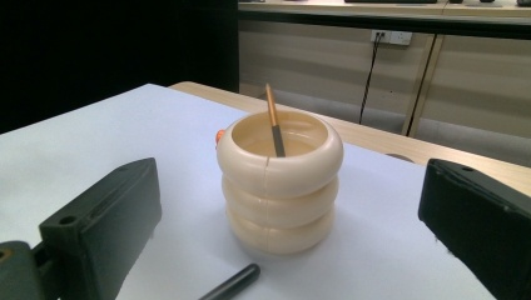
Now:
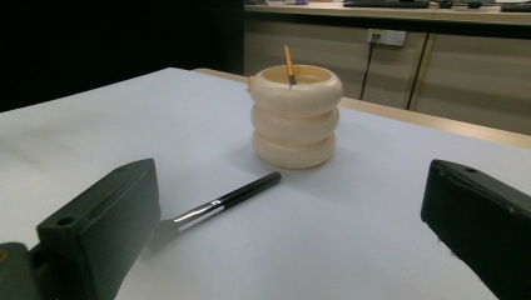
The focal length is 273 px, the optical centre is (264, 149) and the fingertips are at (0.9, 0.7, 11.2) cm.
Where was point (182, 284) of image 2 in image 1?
out of view
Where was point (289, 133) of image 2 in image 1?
[270, 215]
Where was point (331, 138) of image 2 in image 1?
[327, 214]
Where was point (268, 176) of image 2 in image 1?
[242, 274]
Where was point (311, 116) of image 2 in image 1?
[298, 196]
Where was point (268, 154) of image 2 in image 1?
[245, 234]
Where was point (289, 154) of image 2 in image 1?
[272, 238]
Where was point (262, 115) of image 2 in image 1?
[234, 190]
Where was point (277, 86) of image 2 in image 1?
[251, 156]
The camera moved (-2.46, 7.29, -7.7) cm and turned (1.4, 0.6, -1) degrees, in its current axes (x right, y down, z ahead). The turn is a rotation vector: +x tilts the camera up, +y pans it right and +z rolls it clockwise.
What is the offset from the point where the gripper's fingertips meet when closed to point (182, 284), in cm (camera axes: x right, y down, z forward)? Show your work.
Match in image 1: out of view, so can't triangulate
Depth by eye ≈ 19.5 cm
Right of the camera ≈ -6.0 cm
Down from the camera ≈ 9.8 cm
Offset = (right, down, depth) − fingertips = (-6.0, 9.8, 19.5) − (0.9, 0.7, 11.2) = (-6.9, 9.1, 8.3) cm
Between the fingers? no
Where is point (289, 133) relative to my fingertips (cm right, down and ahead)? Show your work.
Match in image 1: (270, 215)
Lens distortion: small
Without the rotation = (270, 215) rotated by (-1.4, -0.6, 1) degrees = (266, 222)
Shift in y = 222 − 133 = 89 px
Pixels from centre = 222 − 149 = 73 px
Depth = (focal length × move down − pixels from centre × move ahead) / shift = (273 × 7.29 − 73 × (-7.7)) / 89 = (1990.17 − (-562.1)) / 89 = 2552.27 / 89 = 28.7 cm
Right of the camera = (x − centre x) × depth / focal length = (289 − 264) × 28.7 / 273 = 2.6 cm
Down from the camera = (y − centre y) × depth / focal length = (133 − 149) × 28.7 / 273 = -1.7 cm
Offset = (right, down, depth) − fingertips = (2.6, -1.7, 28.7) − (0.9, 0.7, 11.2) = (1.7, -2.4, 17.5) cm
Between the fingers? no
